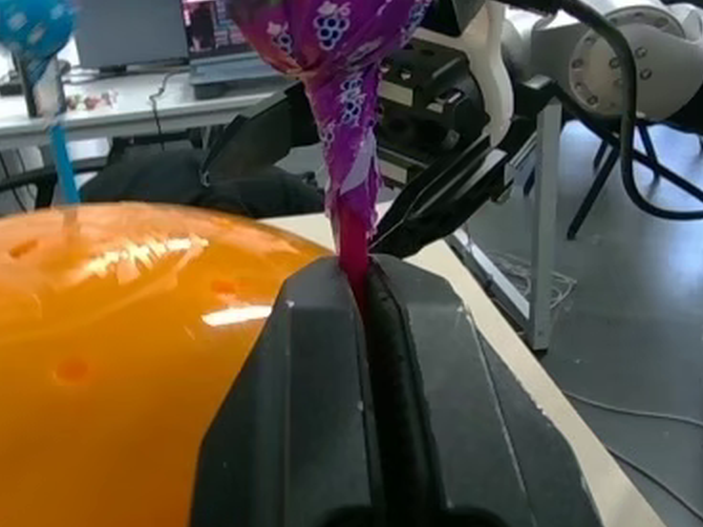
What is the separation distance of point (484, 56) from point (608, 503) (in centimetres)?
24.1

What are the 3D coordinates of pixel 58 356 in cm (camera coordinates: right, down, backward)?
(-4.4, 1.4, -11.1)

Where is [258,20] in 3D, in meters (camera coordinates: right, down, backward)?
(-0.013, -0.033, -0.101)

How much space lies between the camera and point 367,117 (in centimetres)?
10.9

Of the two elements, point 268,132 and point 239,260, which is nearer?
point 239,260

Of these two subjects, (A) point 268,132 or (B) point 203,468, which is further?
(A) point 268,132

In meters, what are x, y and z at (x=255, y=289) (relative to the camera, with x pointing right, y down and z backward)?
(-0.017, 0.005, -0.133)

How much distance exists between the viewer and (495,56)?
0.317 meters

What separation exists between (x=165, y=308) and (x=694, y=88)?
324mm

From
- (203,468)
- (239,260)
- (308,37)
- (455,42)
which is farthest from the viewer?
(455,42)

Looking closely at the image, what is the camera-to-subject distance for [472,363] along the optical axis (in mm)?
74

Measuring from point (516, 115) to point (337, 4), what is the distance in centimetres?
27.4

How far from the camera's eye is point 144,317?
4.68 inches

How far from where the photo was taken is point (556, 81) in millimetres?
371

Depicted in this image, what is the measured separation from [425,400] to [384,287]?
24mm

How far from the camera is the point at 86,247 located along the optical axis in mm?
137

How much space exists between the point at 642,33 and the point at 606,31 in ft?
0.160

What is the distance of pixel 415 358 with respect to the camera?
0.240 feet

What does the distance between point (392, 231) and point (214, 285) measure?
0.679 feet

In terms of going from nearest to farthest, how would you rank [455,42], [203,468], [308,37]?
[203,468]
[308,37]
[455,42]

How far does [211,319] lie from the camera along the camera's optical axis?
0.398 ft

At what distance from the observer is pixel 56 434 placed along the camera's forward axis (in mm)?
103

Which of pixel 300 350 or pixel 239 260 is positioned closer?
pixel 300 350
